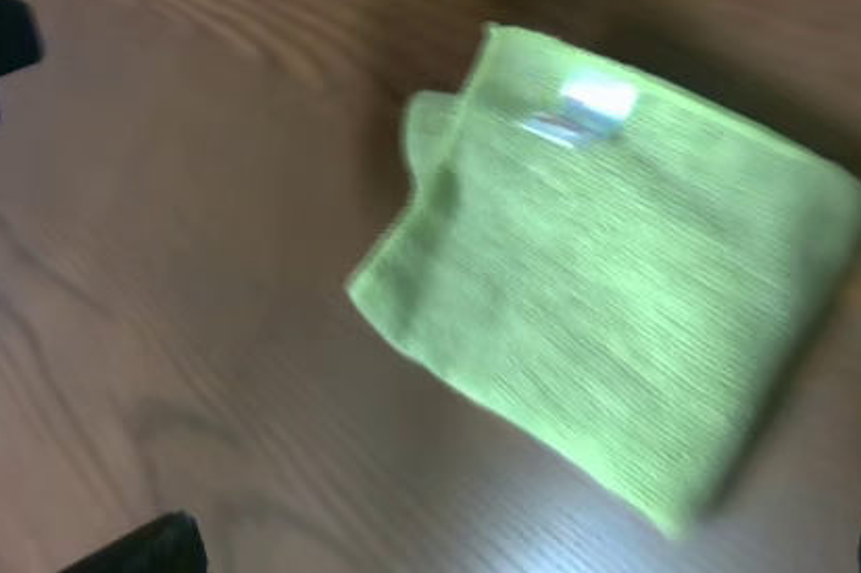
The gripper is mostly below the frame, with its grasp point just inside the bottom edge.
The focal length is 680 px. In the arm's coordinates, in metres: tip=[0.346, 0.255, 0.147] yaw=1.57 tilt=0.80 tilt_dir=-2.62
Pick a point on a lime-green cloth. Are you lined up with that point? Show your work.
Lime-green cloth: pixel (599, 276)
Where the gripper would land if it went straight down: (723, 513)
Gap right in the image ≈ -0.027 m
Gap up in the image ≈ 0.075 m
Image right, in the arm's axes = (cos(yaw), sin(yaw)) = (cos(1.57), sin(1.57)) = (0.001, 1.000)
Image up, in the arm's axes = (-sin(yaw), cos(yaw)) = (-1.000, 0.001)
Move = gap right × image right + gap up × image up = -0.027 × (0.001, 1.000) + 0.075 × (-1.000, 0.001) = (-0.075, -0.027) m
New position = tip + move = (0.346, 0.255) + (-0.075, -0.027) = (0.271, 0.228) m
Length of the move = √((-0.075)² + (-0.027)²) = 0.080 m
Lined up (within 0.02 m)? 0.080 ≥ 0.02, so no
